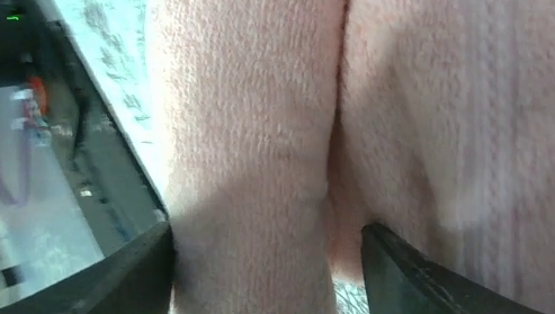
Between point column 97, row 100 and point column 205, row 42, the one lying at greater depth is point column 97, row 100.
The scene depth at point column 155, row 33 is 129 millimeters.
The camera sees point column 324, row 249 at a depth of 141 millimeters.
As far as I can tell, point column 318, row 38 is 126 millimeters from the camera.
The photo places point column 507, row 141 at a depth of 109 millimeters.
The distance from the camera to point column 400, row 123 is 129 millimeters.
